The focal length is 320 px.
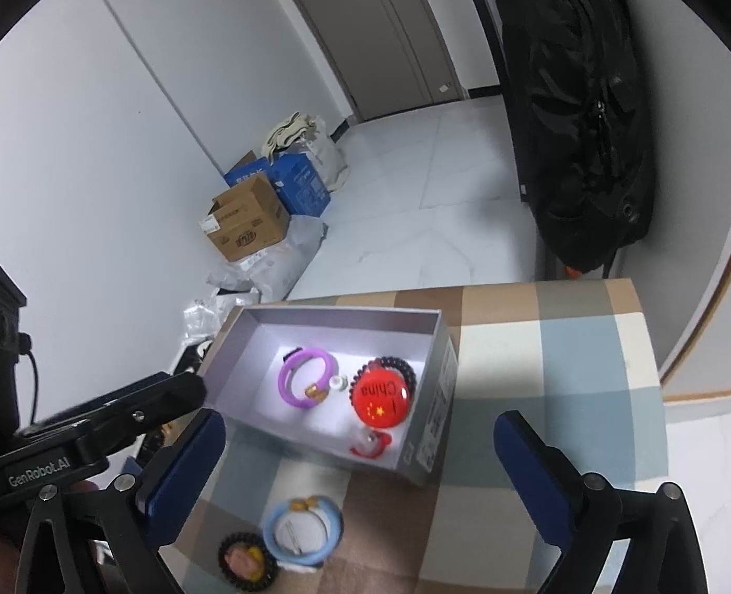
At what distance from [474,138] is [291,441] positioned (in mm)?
1648

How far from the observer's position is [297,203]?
126.9 centimetres

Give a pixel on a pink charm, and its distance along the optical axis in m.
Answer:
(247,557), 0.159 m

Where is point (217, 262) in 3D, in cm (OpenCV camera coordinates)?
(-58.9, -14.6, 119.3)

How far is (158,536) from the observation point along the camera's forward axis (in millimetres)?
49

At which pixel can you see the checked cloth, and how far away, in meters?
[562,353], 0.195 meters

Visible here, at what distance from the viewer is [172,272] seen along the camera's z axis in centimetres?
100.6

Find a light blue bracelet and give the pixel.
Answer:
(273, 523)

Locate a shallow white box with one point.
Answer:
[428, 353]

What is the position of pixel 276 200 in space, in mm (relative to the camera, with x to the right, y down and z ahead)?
(-331, -368, 1147)

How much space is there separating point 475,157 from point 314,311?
1.337 metres

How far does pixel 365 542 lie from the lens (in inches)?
6.34

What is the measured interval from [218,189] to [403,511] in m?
1.354

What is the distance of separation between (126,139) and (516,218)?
53.38 inches

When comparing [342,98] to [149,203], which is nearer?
[149,203]

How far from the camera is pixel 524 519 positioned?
13.5cm

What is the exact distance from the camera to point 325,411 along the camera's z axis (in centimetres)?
24.2

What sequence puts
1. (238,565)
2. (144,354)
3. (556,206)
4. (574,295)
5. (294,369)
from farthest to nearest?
(144,354), (556,206), (294,369), (574,295), (238,565)

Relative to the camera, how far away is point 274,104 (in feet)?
5.055

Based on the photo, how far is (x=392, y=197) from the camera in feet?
4.220

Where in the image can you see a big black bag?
[577, 103]

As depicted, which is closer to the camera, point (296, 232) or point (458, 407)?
point (458, 407)

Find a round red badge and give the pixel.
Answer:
[380,395]
